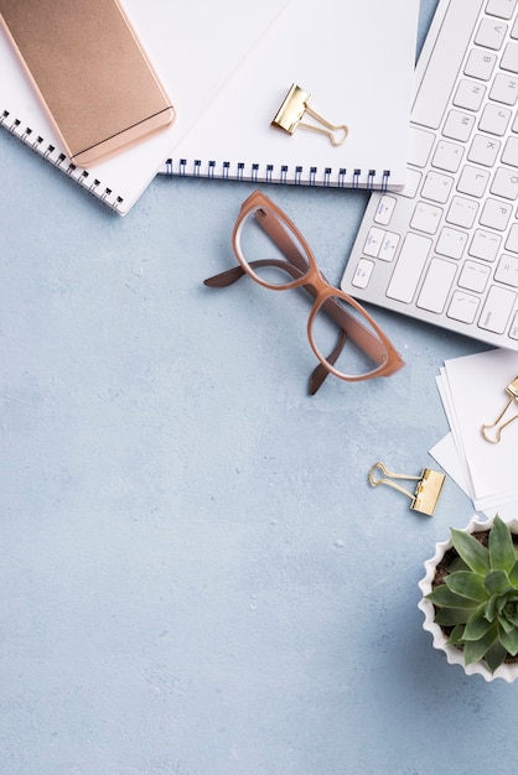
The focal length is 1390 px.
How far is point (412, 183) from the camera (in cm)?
81.6
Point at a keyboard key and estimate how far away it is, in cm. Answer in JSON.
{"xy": [409, 268], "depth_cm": 81.5}
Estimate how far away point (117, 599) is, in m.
0.835
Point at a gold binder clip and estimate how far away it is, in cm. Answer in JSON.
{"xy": [421, 488], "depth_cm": 82.6}
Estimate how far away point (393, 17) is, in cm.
81.6
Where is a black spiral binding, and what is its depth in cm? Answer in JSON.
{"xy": [281, 176], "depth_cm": 82.4}
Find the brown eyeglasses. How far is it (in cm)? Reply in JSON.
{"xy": [331, 305], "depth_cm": 82.7}
